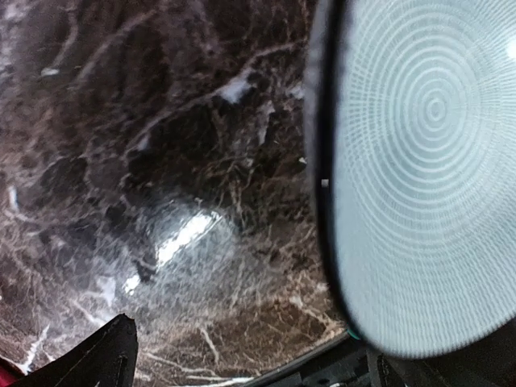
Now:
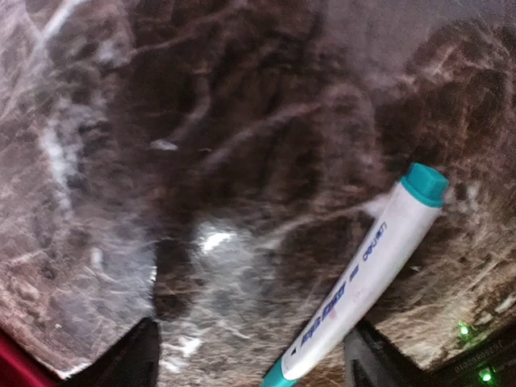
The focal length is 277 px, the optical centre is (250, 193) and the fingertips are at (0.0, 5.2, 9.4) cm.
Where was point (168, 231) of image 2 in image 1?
[60, 150]
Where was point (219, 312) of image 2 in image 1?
[119, 237]
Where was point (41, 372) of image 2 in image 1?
[3, 368]
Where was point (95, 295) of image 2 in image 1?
[19, 243]
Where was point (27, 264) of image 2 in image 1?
out of view
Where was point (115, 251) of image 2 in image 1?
[25, 184]
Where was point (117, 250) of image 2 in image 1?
[26, 182]
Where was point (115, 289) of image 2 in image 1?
[32, 230]
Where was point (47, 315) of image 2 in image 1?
out of view
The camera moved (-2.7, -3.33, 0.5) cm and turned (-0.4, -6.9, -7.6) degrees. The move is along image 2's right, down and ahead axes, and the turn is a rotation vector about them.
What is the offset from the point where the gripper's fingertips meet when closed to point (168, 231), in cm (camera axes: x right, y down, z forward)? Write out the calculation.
Same point in image 1: (60, 150)
Lens distortion: too large to triangulate
Depth by eye ≈ 7.7 cm
Right of the camera = (x - centre x) · depth / focal length = (168 - 250) · 7.7 / 277 = -2.3 cm
Down from the camera = (y - centre y) · depth / focal length = (231 - 193) · 7.7 / 277 = 1.1 cm
From the fingertips = (right, down, depth) - fingertips = (-2.3, 1.1, 7.7) - (0.0, 5.2, 9.4) = (-2.3, -4.1, -1.7) cm
Would closing now pinch that exact spot? no
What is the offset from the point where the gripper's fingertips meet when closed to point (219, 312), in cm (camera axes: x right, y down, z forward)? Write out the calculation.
Same point in image 1: (119, 237)
Lens distortion: significant, but it mostly cancels in the depth
With the camera's turn undone = (119, 237) rotated by (0.4, 6.9, 7.6) degrees = (154, 218)
Shift in y = 218 - 312 = -94 px
Pixels from centre = 218 - 193 = 25 px
Depth = (focal length · move down - pixels from centre · move ahead) / shift = (277 · (-3.33) - 25 · 0.5) / (-94) = (-922.41 - 12.5) / (-94) = -934.91 / (-94) = 9.9 cm
Right of the camera ≈ -1.2 cm
Down from the camera ≈ 4.6 cm
From the fingertips = (right, down, depth) - fingertips = (-1.2, 4.6, 9.9) - (0.0, 5.2, 9.4) = (-1.2, -0.6, 0.5) cm
Would closing now pinch that exact spot? maybe
